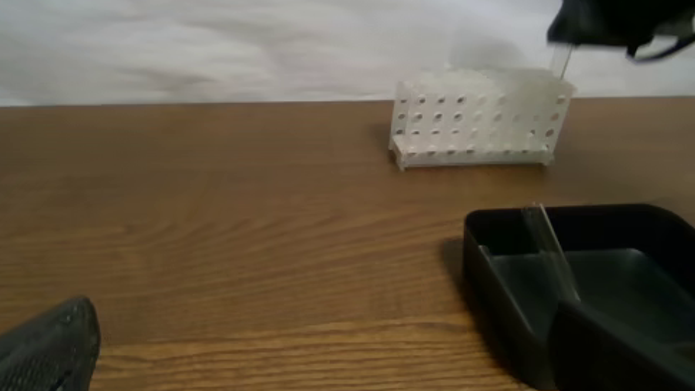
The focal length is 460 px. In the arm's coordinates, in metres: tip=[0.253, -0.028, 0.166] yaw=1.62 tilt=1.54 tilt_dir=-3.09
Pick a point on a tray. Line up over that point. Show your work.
Tray: at (500, 284)
Spot straight below the gripper: below the picture
Offset right in the picture ≈ 0.113 m
Offset up in the picture ≈ 0.166 m
Picture right, in the arm's axes = (cos(yaw), sin(yaw)) = (cos(1.62), sin(1.62)) = (-0.049, 0.999)
Picture up, in the arm's axes = (-sin(yaw), cos(yaw)) = (-0.999, -0.049)
Move = offset right × picture right + offset up × picture up = 0.113 × (-0.049, 0.999) + 0.166 × (-0.999, -0.049) = (-0.171, 0.105) m
Goal = tip + move = (0.253, -0.028) + (-0.171, 0.105) = (0.082, 0.077) m
Length of the move = √((-0.171)² + 0.105²) = 0.201 m
Lined up already (within 0.02 m)? 0.201 ≥ 0.02, so no
